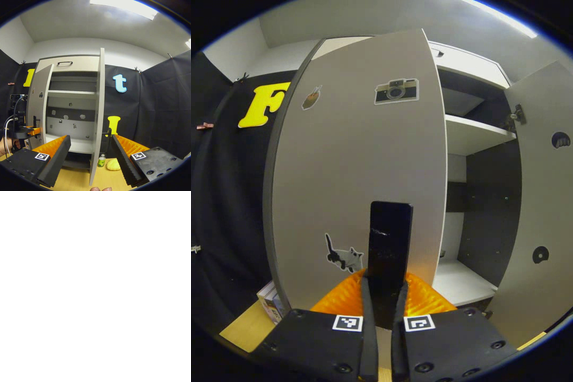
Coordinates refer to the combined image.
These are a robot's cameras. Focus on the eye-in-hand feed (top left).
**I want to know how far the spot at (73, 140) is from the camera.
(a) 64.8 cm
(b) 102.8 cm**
a

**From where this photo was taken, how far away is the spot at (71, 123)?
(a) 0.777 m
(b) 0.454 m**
a

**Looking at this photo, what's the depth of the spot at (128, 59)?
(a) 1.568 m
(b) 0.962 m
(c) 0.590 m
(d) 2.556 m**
a

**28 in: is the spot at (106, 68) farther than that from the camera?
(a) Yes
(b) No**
a

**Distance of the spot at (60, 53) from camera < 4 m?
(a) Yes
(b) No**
a

